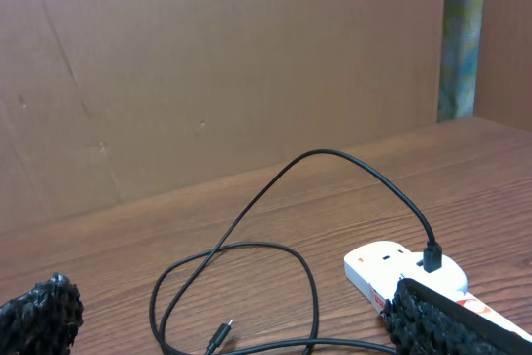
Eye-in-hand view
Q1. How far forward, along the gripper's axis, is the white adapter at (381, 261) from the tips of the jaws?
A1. Around 17.7 centimeters

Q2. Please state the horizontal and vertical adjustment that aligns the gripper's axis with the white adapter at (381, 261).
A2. 13.7 centimeters to the right, 13.4 centimeters down

